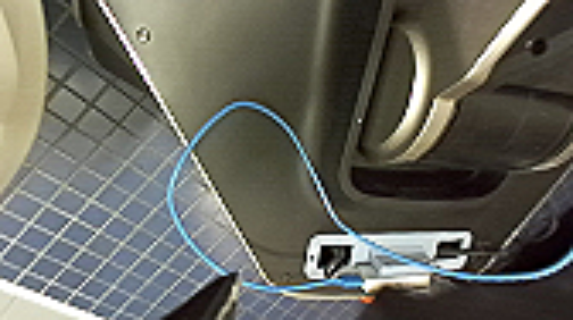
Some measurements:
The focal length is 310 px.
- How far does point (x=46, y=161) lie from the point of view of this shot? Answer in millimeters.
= 524
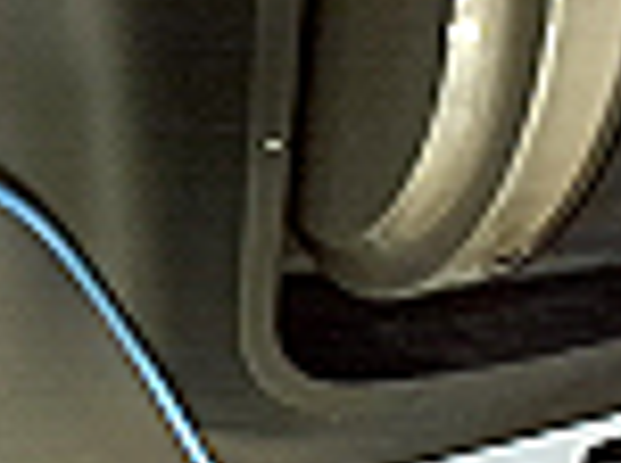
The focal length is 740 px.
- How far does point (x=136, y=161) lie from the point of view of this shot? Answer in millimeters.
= 187
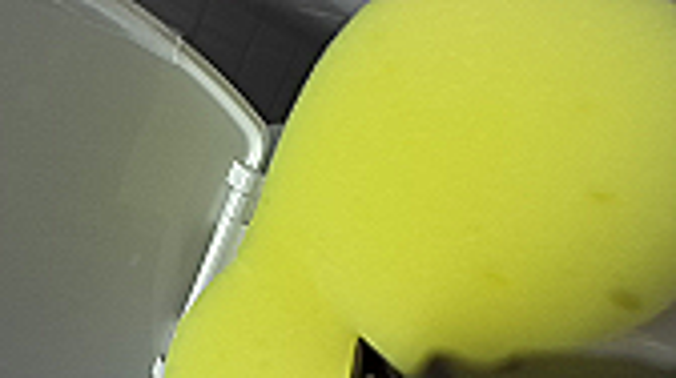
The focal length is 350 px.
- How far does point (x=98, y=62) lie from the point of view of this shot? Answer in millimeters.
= 222
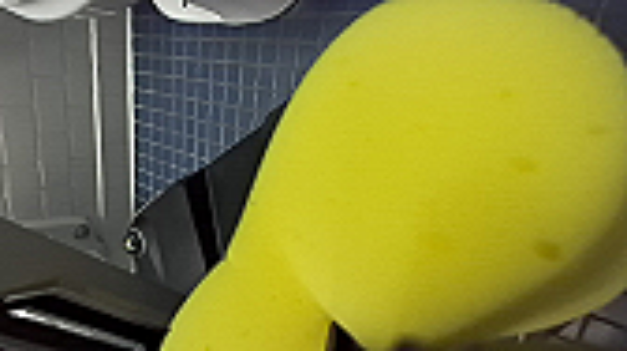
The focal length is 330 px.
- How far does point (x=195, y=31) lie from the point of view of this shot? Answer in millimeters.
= 828
